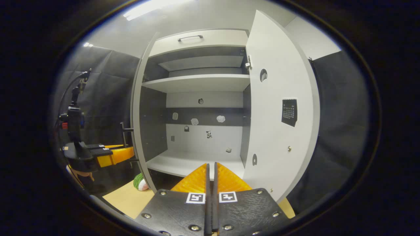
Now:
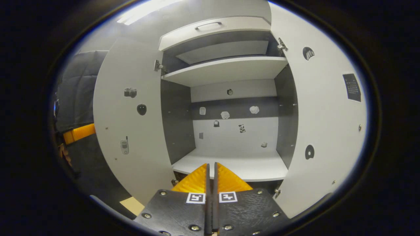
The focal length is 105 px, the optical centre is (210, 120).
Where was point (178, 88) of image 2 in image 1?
[155, 95]
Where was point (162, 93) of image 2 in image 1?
[141, 99]
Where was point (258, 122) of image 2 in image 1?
[223, 130]
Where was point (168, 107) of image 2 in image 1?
[145, 111]
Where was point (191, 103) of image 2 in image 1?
[165, 108]
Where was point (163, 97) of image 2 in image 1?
[142, 102]
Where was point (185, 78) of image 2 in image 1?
[163, 86]
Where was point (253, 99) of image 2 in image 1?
[221, 109]
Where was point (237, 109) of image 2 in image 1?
[206, 117]
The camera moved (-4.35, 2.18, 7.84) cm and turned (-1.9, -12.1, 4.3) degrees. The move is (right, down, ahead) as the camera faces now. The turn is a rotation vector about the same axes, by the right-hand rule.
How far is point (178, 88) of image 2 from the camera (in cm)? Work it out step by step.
Same point in image 1: (155, 95)
Lens distortion: too large to triangulate
Estimated depth ≈ 52.6 cm
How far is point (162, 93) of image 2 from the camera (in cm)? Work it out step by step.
Same point in image 1: (141, 99)
Lens distortion: too large to triangulate
Estimated depth ≈ 41.8 cm
